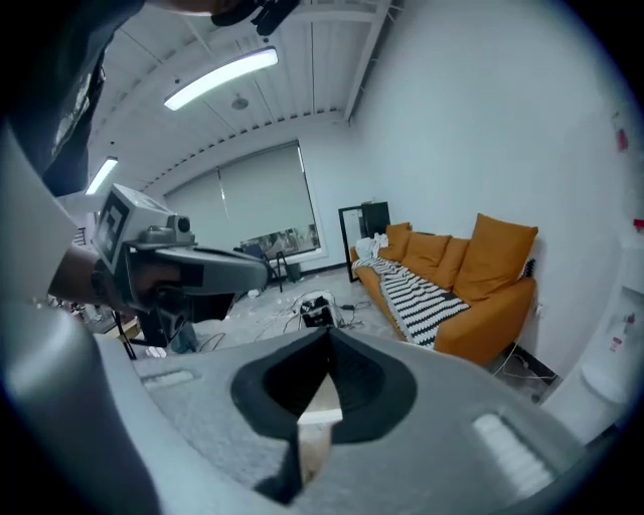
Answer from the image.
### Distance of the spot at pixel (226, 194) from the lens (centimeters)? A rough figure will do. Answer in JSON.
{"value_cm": 294}

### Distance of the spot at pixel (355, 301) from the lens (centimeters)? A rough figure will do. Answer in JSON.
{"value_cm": 184}

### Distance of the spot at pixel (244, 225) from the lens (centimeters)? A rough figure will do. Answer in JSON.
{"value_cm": 313}

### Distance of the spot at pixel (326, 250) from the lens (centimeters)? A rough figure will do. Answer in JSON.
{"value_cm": 313}

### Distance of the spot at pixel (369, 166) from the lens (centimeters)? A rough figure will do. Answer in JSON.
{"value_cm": 240}

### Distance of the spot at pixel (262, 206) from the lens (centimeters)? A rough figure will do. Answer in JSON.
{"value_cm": 305}

